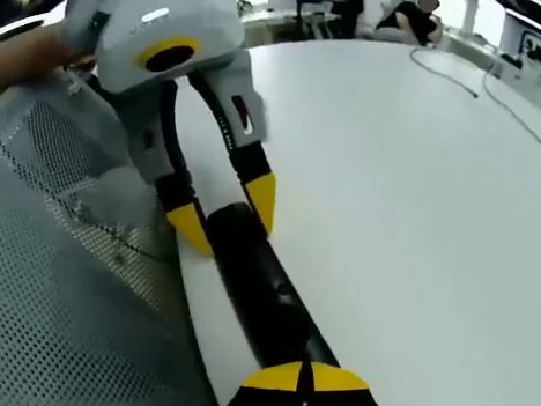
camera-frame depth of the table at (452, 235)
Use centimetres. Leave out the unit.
16.7
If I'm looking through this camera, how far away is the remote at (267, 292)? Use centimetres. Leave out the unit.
14.2
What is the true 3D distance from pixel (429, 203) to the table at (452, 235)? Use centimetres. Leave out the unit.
3.9
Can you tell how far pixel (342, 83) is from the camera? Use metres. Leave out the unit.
0.382
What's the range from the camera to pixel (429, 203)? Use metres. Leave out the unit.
0.192
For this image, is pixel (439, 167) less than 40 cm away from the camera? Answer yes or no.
yes
